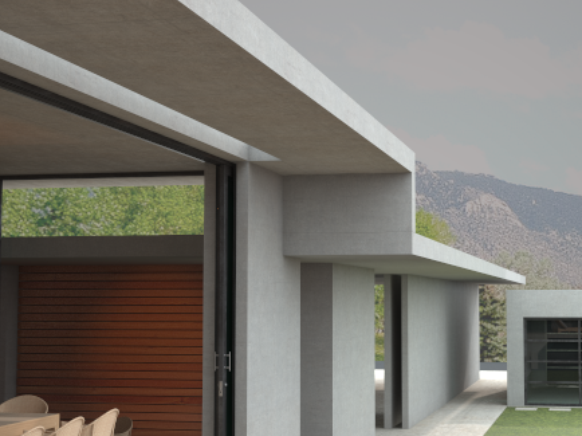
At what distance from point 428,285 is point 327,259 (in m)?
11.4

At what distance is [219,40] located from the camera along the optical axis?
21.6 ft

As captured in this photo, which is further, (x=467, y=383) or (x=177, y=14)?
(x=467, y=383)

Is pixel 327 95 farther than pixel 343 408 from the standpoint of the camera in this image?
No

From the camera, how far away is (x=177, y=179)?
46.3 feet

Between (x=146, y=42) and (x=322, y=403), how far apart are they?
1018 centimetres

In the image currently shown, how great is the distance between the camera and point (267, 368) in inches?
507

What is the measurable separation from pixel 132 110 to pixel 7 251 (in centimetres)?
584

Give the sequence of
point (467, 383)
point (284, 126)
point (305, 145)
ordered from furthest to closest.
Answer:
point (467, 383) > point (305, 145) > point (284, 126)

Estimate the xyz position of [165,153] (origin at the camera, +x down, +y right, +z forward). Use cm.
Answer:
(-63, -123, 1167)

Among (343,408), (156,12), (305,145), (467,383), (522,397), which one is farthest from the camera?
(467,383)

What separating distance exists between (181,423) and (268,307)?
4599mm

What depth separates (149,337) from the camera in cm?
1714

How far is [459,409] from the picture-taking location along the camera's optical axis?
27.2 metres

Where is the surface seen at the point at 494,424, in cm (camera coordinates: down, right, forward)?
(417, 411, 2385)

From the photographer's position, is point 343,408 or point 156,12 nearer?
point 156,12

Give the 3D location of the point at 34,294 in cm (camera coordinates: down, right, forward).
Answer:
(112, -378, 1763)

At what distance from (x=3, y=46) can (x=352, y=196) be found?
6767 mm

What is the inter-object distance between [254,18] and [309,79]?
1427mm

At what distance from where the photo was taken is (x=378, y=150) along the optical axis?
1138cm

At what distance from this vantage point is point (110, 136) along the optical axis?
10.4 m

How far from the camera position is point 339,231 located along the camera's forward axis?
13.4m

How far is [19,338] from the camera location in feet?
57.8
